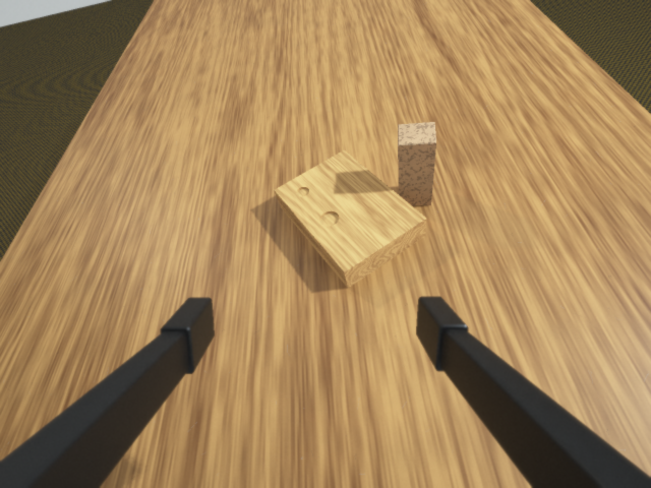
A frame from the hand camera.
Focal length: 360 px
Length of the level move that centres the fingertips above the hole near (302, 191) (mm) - 224mm
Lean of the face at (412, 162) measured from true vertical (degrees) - 0 deg
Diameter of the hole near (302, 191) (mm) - 15mm
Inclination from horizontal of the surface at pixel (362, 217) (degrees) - 0 deg
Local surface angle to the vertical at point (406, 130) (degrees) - 90 deg
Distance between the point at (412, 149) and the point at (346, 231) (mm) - 97mm
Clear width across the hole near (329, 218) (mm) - 20mm
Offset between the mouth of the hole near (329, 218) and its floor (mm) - 4mm
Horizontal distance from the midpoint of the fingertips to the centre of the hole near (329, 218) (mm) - 177mm
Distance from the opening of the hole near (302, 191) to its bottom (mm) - 3mm
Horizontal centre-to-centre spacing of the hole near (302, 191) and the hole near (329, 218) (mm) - 52mm
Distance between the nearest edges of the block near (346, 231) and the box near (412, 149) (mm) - 6mm
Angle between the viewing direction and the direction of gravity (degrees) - 38 deg
